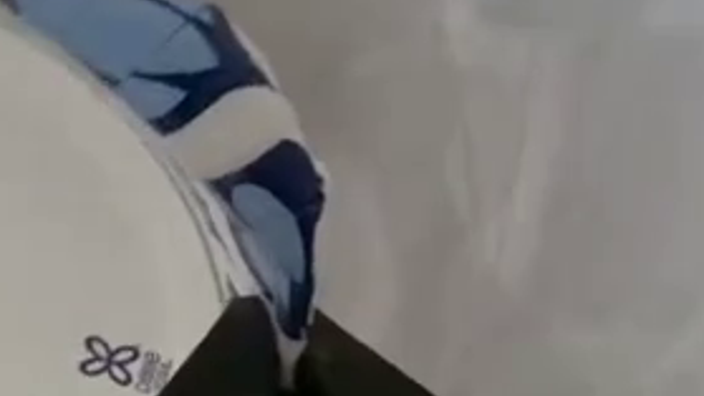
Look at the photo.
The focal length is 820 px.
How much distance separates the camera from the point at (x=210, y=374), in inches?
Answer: 3.1 in
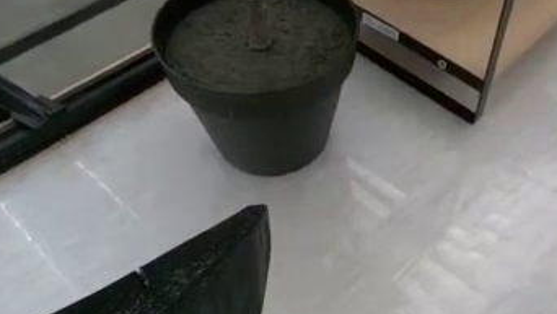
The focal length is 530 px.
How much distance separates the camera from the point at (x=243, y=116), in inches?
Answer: 11.7 in
